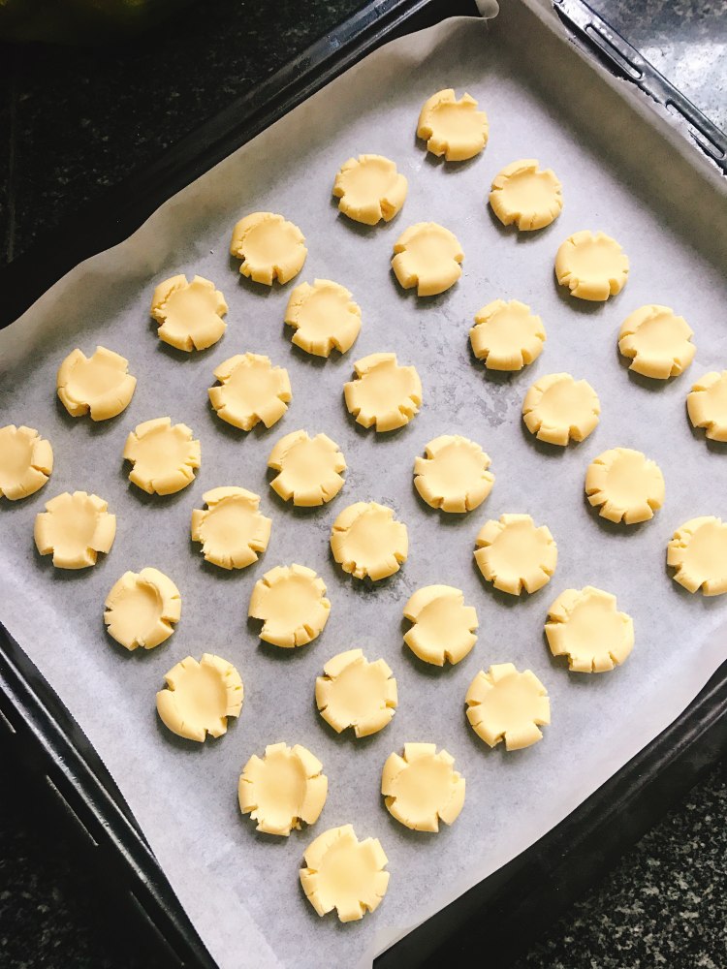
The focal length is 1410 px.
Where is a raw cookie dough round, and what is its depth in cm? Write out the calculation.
Position in the image: (344, 874)
Edges: (331, 828), (357, 921)
Apparent size = sqrt((357 - 331)**2 + (921 - 828)**2) = 97 px
Actual size ~ 4.1 cm
Distance = focal length * actual size / apparent size = 1410 * 4.1 / 97 = 59.6 cm
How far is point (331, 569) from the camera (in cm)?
65.4
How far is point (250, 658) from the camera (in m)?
0.639
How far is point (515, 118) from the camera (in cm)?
72.0
